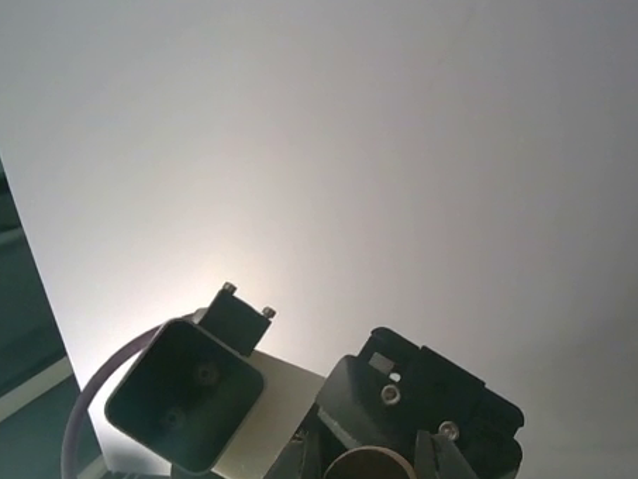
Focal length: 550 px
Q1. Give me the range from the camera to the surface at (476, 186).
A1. ~61.9 centimeters

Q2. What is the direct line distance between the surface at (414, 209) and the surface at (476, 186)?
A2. ~7.6 centimeters

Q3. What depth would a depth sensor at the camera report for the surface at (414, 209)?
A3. ~65.1 centimeters

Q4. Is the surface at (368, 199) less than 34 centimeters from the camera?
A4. no

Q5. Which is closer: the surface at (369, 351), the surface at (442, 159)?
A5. the surface at (369, 351)

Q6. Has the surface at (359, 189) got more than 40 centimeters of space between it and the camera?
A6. yes

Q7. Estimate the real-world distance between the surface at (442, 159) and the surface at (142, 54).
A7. ~39.4 centimeters

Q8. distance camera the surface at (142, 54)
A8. ~71.0 centimeters

